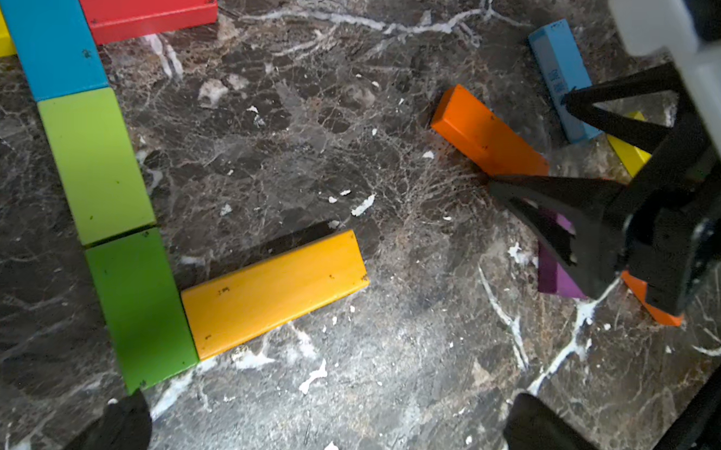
> From where the camera stands, is the surface at (17, 358) or the surface at (663, 182) closer?
Of the surface at (17, 358) and the surface at (663, 182), nearest the camera position is the surface at (17, 358).
> From the camera, how far is the surface at (7, 352)?
Along the camera's viewing axis, the surface at (7, 352) is 138 mm out.
> Could you estimate how far the surface at (340, 59) is from the camera?
The surface at (340, 59) appears at a camera distance of 218 mm.
